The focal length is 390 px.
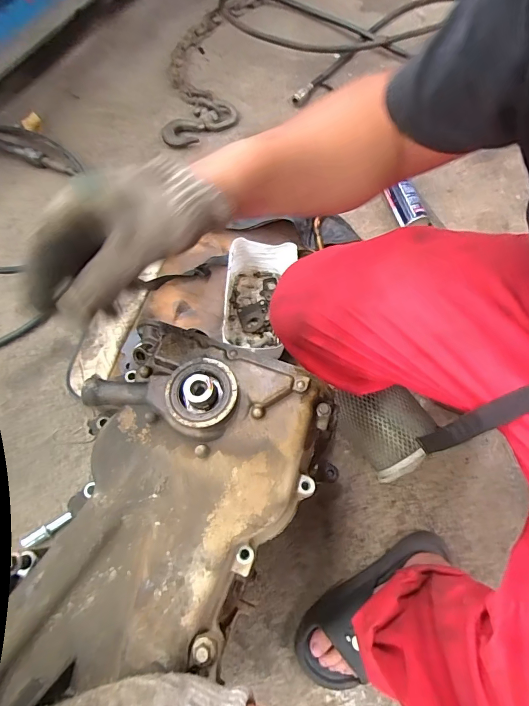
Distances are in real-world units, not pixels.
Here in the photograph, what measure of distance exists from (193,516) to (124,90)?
1.119 m

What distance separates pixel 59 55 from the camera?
1.073 meters

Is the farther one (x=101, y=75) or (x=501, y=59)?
(x=101, y=75)

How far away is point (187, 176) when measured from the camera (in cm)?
27.7

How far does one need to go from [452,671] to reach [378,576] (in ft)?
0.908

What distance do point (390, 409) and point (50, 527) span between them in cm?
56.7

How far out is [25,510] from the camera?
646mm

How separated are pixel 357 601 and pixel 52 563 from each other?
1.518ft

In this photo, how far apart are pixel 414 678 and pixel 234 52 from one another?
131.7cm

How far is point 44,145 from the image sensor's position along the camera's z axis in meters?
0.921

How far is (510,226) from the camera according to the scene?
0.892m

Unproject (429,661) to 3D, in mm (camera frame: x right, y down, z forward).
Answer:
(162, 302, 384)

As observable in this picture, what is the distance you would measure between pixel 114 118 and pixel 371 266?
35.22 inches

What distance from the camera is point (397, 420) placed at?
1.970 feet

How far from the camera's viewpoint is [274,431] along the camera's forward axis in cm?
31.9

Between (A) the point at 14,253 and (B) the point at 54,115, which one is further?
(B) the point at 54,115

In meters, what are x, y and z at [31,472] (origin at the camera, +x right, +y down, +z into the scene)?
(-0.398, 0.204, 0.669)

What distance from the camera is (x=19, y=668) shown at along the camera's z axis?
0.890 feet

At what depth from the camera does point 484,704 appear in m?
0.264

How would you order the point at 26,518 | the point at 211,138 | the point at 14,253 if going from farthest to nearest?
the point at 211,138, the point at 14,253, the point at 26,518

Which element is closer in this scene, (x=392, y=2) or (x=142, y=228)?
(x=142, y=228)

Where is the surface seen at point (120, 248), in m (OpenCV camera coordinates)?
(-0.095, -0.069, 0.259)

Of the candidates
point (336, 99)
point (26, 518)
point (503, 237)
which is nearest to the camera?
point (336, 99)
